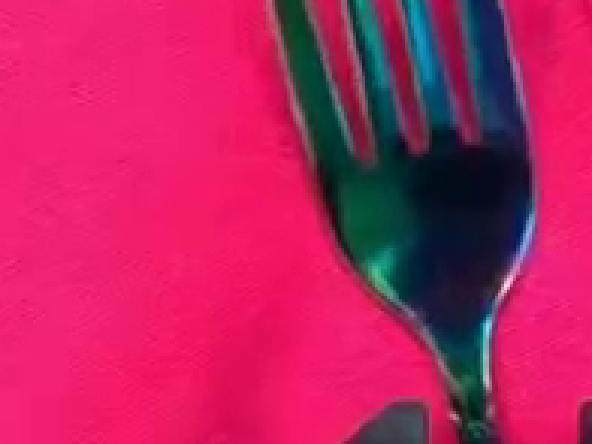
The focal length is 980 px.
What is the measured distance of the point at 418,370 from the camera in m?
0.110

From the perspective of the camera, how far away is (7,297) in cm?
11.5

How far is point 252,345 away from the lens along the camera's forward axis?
0.112m

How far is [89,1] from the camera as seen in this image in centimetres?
11.1

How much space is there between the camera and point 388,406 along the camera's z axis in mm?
100

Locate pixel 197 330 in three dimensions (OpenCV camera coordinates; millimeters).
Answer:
(-11, 12, 113)

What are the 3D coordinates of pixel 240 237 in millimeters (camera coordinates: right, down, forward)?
(-6, 2, 112)

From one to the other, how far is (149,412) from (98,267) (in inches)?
0.69

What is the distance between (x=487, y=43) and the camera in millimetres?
100

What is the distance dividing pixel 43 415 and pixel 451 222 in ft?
0.171

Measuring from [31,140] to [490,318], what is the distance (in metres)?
0.054

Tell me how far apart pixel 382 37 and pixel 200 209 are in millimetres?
28

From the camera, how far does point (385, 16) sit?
10.3cm

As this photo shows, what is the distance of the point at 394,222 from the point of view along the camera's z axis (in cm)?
10.3

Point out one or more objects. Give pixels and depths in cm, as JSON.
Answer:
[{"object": "iridescent fork", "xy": [445, 228], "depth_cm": 10.2}, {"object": "red napkin", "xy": [49, 173], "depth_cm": 11.4}]
